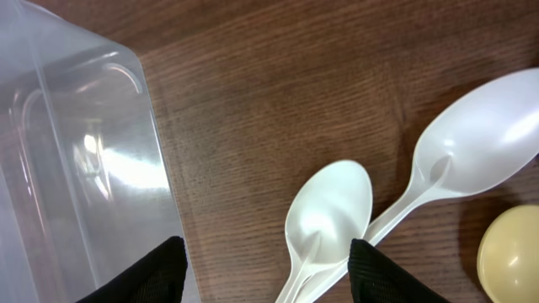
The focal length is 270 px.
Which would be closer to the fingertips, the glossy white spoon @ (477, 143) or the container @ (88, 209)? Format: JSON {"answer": "glossy white spoon"}
